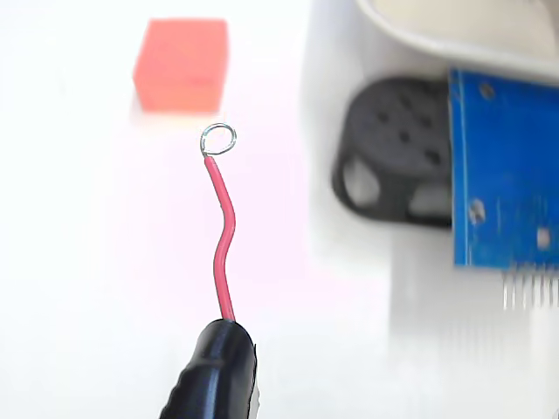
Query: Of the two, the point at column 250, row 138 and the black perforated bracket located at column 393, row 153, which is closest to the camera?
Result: the black perforated bracket located at column 393, row 153
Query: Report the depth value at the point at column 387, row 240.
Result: ~13.6 inches
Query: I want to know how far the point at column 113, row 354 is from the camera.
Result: ~12.2 inches
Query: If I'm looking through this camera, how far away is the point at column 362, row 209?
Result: ~13.6 inches
